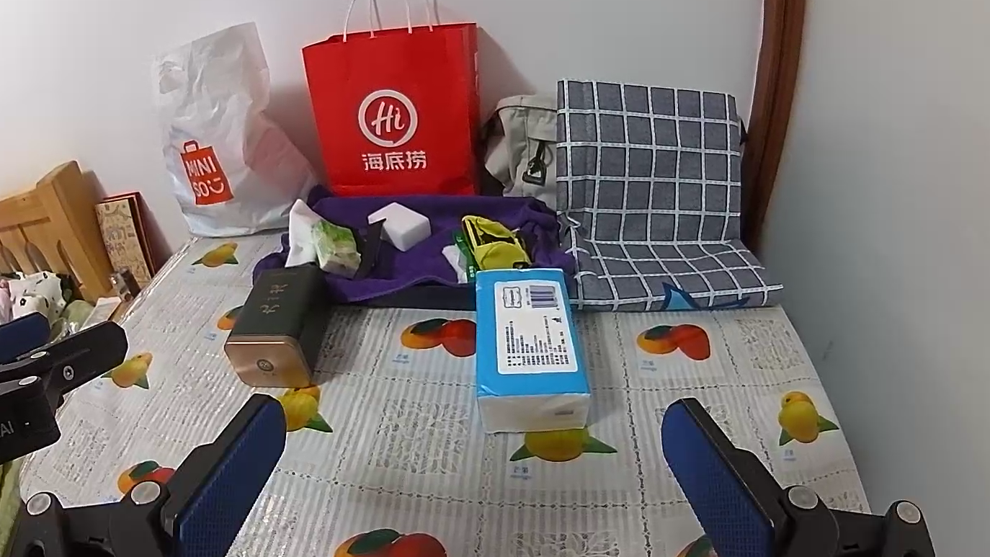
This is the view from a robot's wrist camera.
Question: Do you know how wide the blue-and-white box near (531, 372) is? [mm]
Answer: 86 millimeters

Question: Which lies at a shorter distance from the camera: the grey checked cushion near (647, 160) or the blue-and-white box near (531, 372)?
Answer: Closer: the blue-and-white box

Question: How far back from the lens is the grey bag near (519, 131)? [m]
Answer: 0.595 meters or so.

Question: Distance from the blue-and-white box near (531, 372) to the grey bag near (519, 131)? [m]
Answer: It's about 0.373 meters.

